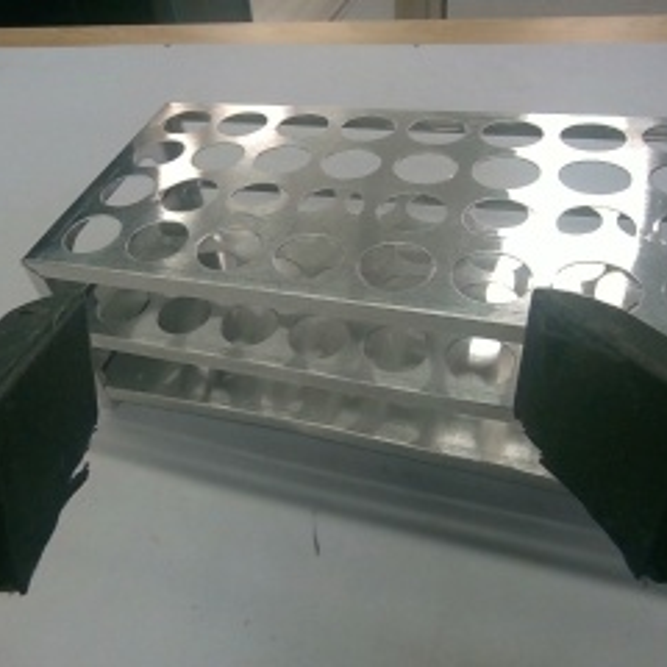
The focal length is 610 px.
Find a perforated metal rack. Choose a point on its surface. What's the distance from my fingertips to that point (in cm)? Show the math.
Where the fingertips would meet: pixel (311, 368), depth ≈ 11.2 cm
Perforated metal rack: pixel (315, 245), depth ≈ 16.7 cm
Forward = object depth − fingertip depth = 16.7 − 11.2 = 5.5 cm
Right of the fingertips ≈ 0.6 cm
Down from the fingertips ≈ -3.1 cm
Straight-line distance = √(forward² + right² + down²) = √(5.5² + 0.6² + (-3.1)²) = 6.3 cm
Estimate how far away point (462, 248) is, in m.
0.155
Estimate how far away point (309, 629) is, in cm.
16.6
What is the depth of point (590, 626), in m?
0.156
